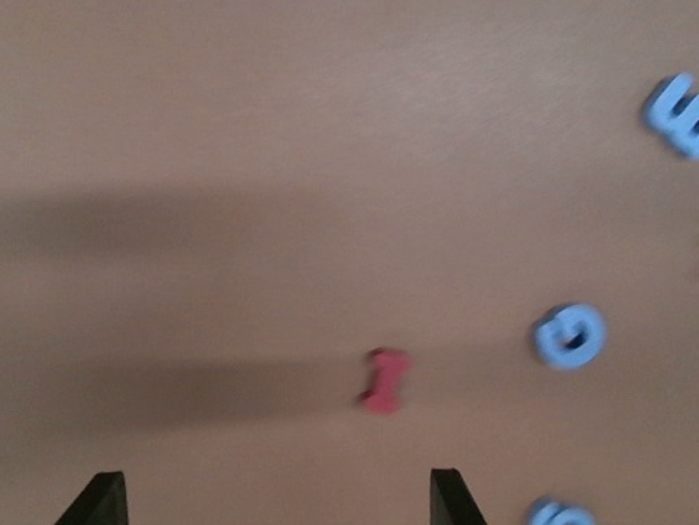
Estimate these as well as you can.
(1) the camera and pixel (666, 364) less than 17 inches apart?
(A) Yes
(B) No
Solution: A
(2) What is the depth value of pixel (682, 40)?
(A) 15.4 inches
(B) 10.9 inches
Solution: B
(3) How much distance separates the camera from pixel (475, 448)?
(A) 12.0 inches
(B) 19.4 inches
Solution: A
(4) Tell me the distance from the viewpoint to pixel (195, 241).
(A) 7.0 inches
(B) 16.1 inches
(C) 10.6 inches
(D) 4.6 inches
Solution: C
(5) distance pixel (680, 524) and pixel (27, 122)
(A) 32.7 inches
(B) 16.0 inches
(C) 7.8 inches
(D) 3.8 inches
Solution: B
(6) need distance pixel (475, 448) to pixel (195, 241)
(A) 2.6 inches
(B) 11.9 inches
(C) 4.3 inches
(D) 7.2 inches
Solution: D
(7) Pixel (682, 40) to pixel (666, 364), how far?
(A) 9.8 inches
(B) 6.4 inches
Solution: B
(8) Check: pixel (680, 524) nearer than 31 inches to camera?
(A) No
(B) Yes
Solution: B
